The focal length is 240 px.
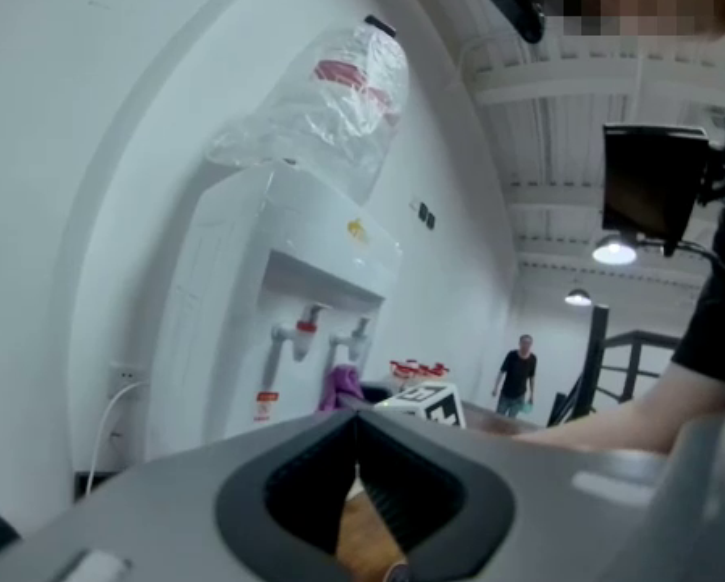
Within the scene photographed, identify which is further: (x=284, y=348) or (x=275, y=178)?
(x=284, y=348)

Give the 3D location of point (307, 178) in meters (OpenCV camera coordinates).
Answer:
(-0.059, -0.125, 0.249)

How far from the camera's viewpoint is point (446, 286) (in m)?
1.73

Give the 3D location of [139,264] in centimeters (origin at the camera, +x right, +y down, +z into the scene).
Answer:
(-47.8, -5.7, 40.0)

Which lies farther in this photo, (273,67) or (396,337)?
(396,337)

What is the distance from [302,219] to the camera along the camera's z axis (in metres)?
0.25

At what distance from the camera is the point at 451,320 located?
1.90 metres

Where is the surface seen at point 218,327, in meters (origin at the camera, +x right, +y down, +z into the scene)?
(-0.132, 0.034, 0.200)

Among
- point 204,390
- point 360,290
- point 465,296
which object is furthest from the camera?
point 465,296

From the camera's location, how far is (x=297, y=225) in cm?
24.9

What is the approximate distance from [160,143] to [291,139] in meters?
0.38

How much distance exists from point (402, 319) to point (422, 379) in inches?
12.87

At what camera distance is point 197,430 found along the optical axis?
0.19 metres

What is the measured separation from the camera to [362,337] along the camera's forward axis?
344 millimetres

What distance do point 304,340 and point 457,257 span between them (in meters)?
1.82

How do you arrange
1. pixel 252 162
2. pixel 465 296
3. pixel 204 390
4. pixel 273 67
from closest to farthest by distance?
pixel 204 390, pixel 252 162, pixel 273 67, pixel 465 296

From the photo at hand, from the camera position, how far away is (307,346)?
10.24 inches

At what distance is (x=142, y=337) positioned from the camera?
16.38 inches

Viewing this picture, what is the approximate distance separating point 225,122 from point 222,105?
1.86 inches

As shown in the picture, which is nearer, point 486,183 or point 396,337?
point 396,337

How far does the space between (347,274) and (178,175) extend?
0.48m

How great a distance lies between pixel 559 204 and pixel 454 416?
355.0 cm

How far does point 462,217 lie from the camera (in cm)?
186.4
